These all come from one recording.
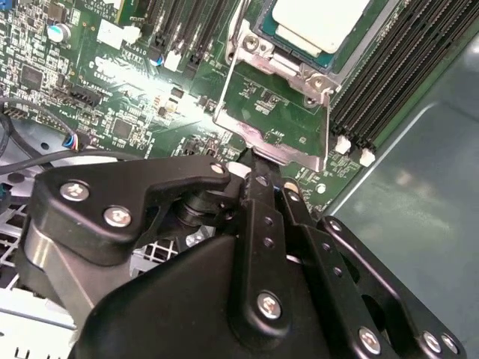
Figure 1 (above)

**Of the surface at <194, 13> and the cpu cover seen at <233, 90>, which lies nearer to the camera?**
surface at <194, 13>

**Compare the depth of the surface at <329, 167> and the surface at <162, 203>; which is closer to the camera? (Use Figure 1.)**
surface at <162, 203>

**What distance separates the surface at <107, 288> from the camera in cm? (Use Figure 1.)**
6.4

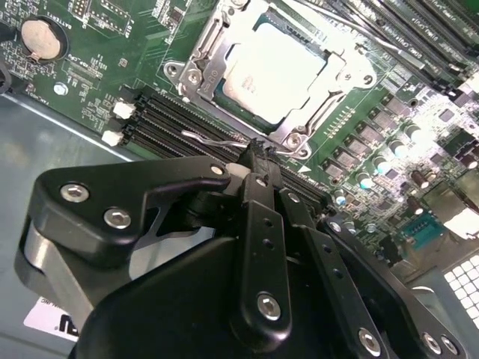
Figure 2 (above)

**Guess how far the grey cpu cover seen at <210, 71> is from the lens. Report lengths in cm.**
16.0

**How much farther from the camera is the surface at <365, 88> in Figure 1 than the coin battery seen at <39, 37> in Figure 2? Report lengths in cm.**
2.9

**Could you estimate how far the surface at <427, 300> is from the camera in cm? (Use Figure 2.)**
18.4

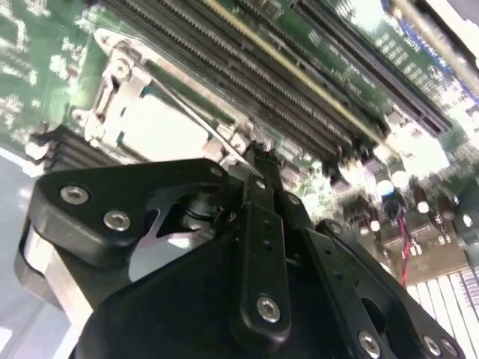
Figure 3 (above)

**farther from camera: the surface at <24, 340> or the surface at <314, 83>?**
surface at <24, 340>

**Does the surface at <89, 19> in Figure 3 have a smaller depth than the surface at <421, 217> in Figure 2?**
Yes.

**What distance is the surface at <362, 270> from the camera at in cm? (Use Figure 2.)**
10.0

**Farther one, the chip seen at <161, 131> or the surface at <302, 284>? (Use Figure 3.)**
chip seen at <161, 131>

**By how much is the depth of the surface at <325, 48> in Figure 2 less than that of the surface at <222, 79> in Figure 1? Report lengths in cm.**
2.8

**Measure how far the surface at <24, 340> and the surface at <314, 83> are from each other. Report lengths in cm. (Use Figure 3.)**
20.1

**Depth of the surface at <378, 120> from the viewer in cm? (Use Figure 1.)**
19.4

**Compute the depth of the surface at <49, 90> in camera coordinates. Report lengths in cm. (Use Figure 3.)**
16.6

